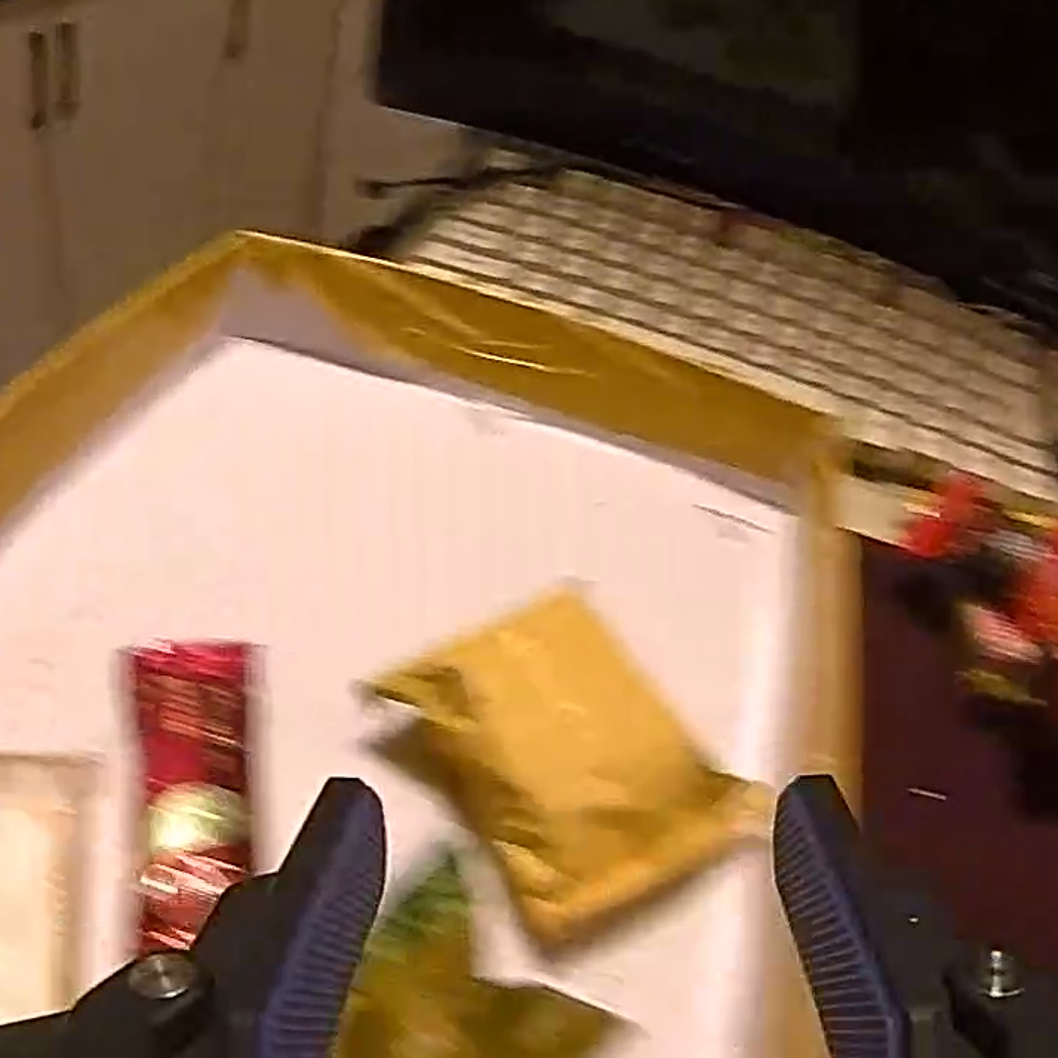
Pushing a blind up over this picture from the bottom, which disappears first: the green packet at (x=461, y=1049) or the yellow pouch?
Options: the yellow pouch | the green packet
the green packet
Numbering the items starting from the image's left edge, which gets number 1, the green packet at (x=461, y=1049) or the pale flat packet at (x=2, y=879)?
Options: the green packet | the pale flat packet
the pale flat packet
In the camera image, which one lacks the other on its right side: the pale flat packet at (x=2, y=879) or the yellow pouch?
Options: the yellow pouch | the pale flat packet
the yellow pouch
